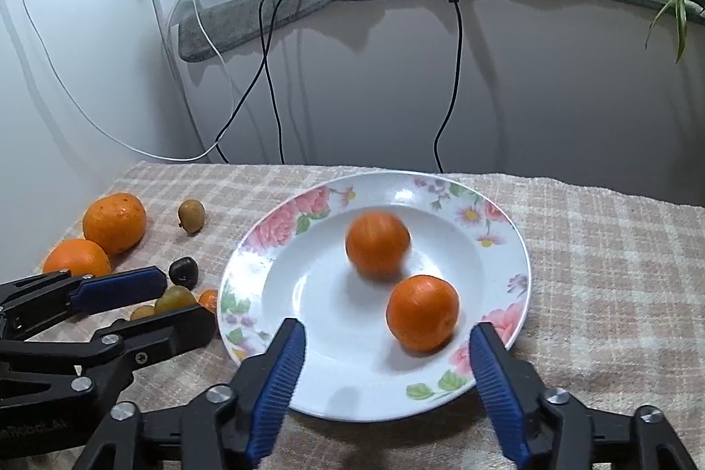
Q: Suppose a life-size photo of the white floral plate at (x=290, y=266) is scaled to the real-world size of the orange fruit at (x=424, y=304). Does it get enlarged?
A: no
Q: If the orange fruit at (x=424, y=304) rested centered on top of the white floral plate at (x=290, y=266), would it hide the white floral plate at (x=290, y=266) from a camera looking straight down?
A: no
